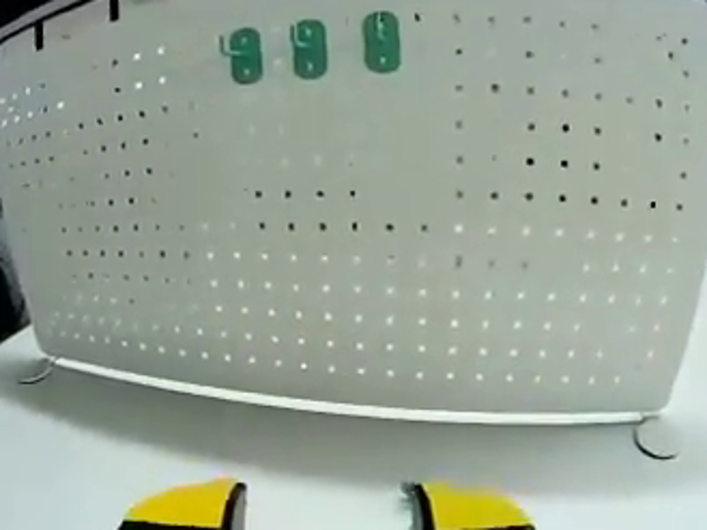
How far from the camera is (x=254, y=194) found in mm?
350

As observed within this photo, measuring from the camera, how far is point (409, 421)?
0.392 metres

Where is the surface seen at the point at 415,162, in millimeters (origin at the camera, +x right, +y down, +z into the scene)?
(45, -74, 318)

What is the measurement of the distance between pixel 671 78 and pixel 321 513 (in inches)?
16.23

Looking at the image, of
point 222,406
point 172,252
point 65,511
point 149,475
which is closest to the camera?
point 65,511

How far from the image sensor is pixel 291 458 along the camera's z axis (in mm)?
351

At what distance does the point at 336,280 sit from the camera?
363 millimetres

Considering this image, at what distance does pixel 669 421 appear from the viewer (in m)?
0.343

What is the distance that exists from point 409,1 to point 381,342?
10.52 inches

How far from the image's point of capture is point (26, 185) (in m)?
0.399

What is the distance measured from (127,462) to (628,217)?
1.497ft

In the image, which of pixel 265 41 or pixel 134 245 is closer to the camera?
pixel 265 41

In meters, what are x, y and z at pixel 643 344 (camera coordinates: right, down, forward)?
(0.251, 0.066, 0.330)

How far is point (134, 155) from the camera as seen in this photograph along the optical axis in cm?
35.9

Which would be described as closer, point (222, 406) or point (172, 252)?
point (172, 252)

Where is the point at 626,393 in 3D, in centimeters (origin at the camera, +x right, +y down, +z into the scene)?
(25.0, 11.5, 34.8)

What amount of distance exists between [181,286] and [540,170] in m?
0.318

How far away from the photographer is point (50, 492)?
0.286 metres

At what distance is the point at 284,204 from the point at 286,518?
0.237 meters

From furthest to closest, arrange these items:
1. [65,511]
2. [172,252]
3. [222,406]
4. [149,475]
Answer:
[222,406]
[172,252]
[149,475]
[65,511]

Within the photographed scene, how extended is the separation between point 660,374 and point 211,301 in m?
0.417

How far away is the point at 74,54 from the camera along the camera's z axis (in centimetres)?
33.4
